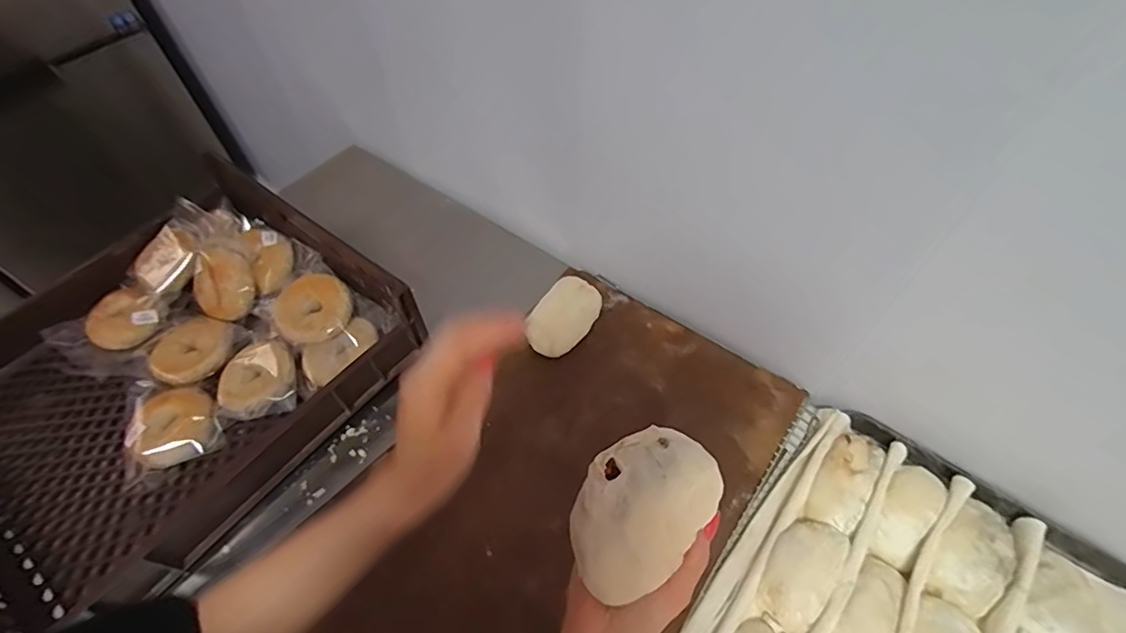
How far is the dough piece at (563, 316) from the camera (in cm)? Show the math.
Edge pixels: (590, 284), (536, 352)
True size ≈ 13.3 cm
Size in pixels = √((590 - 536)² + (352 - 284)²) = 87 px
Focal length ≈ 530 px
Distance = focal length × true size / size in pixels = 530 × 13.3 / 87 = 81.0 cm
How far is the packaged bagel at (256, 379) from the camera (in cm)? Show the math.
Edge pixels: (257, 342), (257, 418)
True size ≈ 10.6 cm
Size in pixels = 418 - 342 = 76 px
Distance = focal length × true size / size in pixels = 530 × 10.6 / 76 = 73.9 cm
